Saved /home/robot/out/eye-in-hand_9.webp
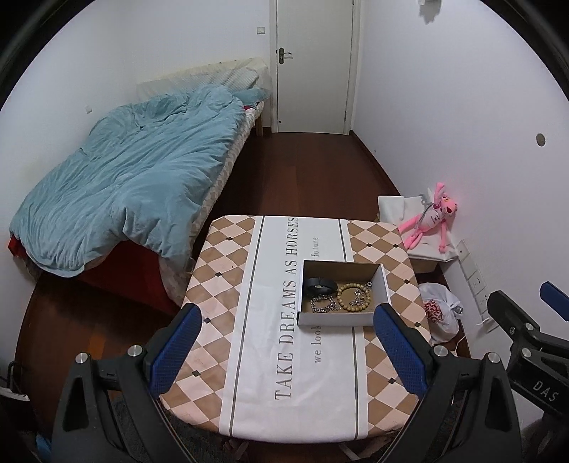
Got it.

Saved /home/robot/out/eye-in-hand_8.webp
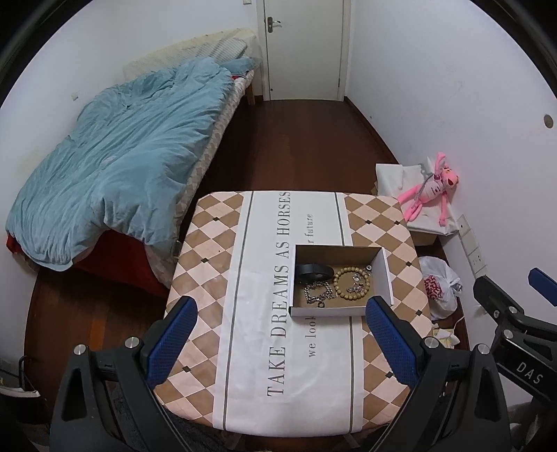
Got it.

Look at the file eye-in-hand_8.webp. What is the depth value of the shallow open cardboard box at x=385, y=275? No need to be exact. Looks like 0.36 meters.
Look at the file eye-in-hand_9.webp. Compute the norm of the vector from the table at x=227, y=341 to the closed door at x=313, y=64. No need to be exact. The distance is about 2.50 meters.
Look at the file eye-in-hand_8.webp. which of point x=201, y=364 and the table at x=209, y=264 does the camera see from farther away The table at x=209, y=264 is further.
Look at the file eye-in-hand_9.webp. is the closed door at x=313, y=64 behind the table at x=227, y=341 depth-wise Yep.
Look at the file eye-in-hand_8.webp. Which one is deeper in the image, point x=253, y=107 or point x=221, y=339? That would be point x=253, y=107.
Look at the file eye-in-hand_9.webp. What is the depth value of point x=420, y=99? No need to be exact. It's roughly 0.92 meters from the lens.
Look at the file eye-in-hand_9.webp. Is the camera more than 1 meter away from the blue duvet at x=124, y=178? Nope.
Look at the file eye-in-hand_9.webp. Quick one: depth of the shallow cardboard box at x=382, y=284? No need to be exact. Approximately 0.42 meters.
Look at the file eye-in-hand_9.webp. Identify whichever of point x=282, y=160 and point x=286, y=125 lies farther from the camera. Point x=286, y=125 is the more distant one.
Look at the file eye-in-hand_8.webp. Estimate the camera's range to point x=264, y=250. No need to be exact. The depth is 0.47 meters.
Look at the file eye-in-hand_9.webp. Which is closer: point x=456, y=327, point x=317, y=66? Point x=456, y=327 sits closer.
